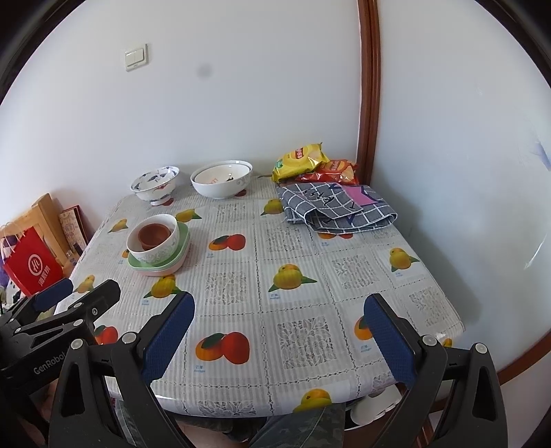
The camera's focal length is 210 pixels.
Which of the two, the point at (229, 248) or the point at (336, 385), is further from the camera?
The point at (229, 248) is further away.
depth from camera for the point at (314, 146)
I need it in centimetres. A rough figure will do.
The point at (314, 146) sits about 61 cm away.
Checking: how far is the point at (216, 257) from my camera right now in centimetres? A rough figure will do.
About 43 cm.
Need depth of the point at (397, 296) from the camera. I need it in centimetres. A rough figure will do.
It's roughly 33 cm from the lens.
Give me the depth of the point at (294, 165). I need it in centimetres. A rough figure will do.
I'd estimate 62 cm.
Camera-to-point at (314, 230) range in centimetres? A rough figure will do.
I'd estimate 45 cm.
